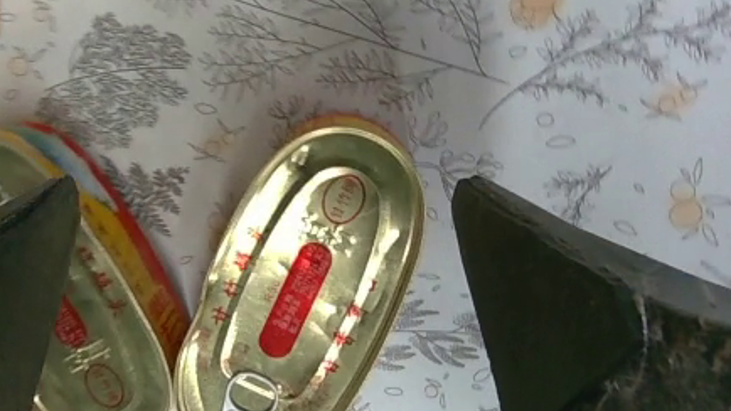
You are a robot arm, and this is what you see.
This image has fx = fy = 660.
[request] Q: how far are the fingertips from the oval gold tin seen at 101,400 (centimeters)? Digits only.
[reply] 16.9
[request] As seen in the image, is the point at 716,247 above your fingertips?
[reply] no
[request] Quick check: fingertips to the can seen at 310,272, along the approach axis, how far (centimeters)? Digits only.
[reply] 3.2
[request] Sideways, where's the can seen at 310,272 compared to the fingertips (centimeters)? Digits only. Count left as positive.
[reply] -1.6
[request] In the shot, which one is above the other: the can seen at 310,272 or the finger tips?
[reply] the finger tips
